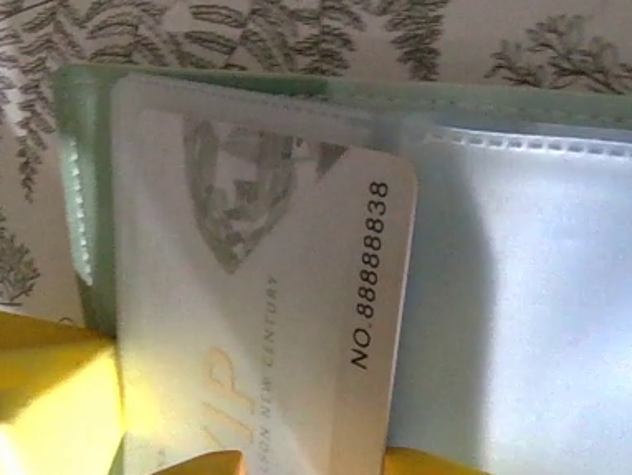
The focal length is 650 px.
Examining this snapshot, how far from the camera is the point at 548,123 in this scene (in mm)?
78

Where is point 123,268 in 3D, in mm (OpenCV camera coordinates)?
(-35, 6, 116)

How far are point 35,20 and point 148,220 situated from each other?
0.196 ft

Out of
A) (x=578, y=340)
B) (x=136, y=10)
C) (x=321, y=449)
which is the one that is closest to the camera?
(x=578, y=340)

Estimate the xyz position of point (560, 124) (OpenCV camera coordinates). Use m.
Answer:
(0.029, -0.013, 0.077)

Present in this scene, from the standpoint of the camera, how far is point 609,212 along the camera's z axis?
7.4 cm

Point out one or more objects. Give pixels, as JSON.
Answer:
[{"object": "clear pocket", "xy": [612, 320]}]

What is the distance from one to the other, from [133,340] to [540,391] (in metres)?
0.072

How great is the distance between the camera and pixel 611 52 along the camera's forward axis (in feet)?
0.271

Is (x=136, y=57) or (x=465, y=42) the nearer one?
(x=465, y=42)

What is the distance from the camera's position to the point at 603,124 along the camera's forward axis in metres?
0.077

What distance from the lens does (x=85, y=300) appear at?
0.136 metres

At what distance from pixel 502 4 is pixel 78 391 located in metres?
0.095

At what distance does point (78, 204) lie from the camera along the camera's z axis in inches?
5.14

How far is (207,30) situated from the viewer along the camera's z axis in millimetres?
114

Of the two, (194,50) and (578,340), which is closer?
(578,340)

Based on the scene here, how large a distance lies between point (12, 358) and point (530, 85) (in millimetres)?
99

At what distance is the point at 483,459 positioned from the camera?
0.088 metres
